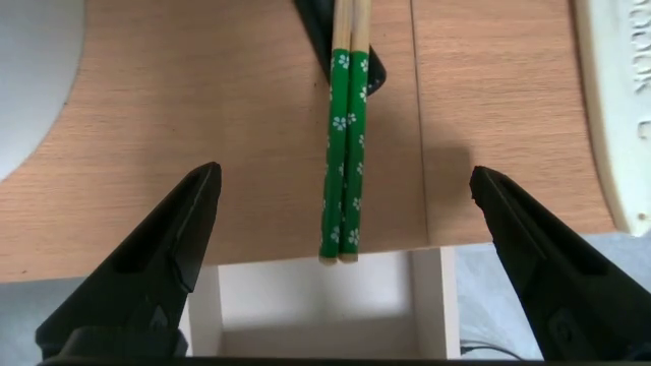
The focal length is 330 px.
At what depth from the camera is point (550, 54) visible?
16.4cm

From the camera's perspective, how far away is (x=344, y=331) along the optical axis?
0.559m

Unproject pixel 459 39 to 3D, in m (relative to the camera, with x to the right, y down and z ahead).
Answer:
(0.065, -0.070, 0.161)

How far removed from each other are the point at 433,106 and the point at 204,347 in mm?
443

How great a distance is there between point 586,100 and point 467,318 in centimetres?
93.6

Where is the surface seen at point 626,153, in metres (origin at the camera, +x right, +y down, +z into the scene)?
(0.142, -0.014, 0.158)

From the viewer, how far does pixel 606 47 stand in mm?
157

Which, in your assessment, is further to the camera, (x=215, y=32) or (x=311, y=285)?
(x=311, y=285)

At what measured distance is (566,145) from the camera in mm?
164

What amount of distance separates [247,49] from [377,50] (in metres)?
0.060

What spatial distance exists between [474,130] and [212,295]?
1.493ft

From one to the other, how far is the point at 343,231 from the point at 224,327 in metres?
0.510

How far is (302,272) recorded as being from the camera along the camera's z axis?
0.553 metres

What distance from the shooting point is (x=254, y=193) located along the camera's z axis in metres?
0.150

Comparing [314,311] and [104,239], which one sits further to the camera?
[314,311]

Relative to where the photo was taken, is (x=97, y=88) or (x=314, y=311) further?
(x=314, y=311)

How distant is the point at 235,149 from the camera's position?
0.150 m

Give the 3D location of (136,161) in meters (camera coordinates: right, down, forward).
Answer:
(-0.083, -0.010, 0.146)

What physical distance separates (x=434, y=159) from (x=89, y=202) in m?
0.156

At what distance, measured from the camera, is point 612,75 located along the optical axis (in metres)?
0.157

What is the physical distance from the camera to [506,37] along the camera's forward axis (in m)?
0.163
